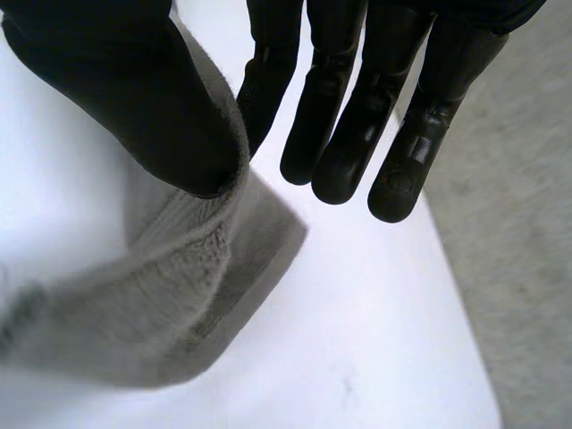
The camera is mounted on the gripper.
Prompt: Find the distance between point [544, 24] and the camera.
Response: Looks like 555 mm.

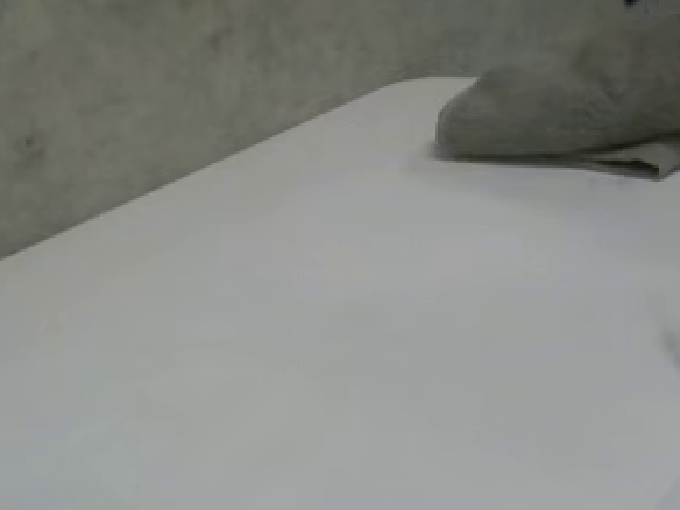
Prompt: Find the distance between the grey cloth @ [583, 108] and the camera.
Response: Looks like 598 mm.

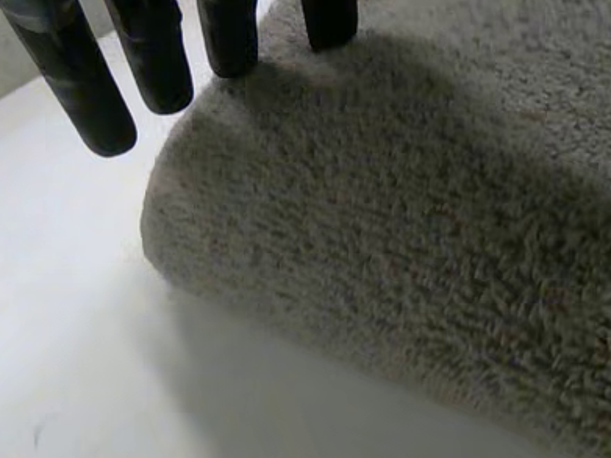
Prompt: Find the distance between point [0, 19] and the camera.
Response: Looks like 608 mm.

